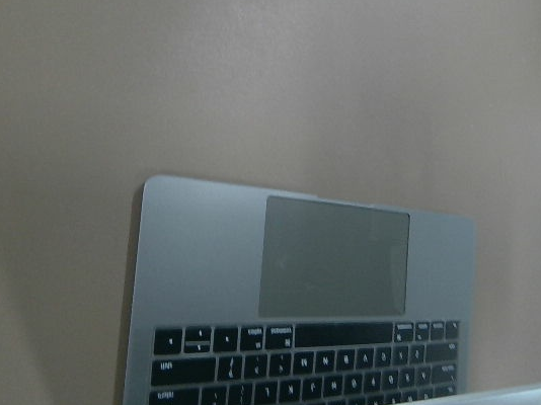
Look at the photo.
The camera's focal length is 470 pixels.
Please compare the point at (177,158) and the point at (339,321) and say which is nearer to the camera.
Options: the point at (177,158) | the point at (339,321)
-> the point at (177,158)
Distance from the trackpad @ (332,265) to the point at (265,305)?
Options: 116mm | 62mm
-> 62mm
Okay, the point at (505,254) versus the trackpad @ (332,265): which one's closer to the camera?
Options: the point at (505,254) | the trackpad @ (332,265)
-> the trackpad @ (332,265)
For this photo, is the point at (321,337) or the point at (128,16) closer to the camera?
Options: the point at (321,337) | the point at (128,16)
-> the point at (128,16)
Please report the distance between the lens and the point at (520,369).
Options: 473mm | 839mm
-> 473mm
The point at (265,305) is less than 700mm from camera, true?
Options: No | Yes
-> Yes
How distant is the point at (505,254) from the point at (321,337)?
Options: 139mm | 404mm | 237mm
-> 237mm
